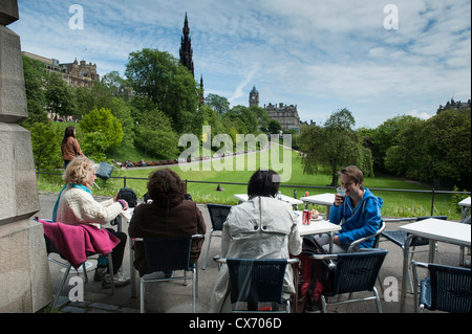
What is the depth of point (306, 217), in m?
3.56
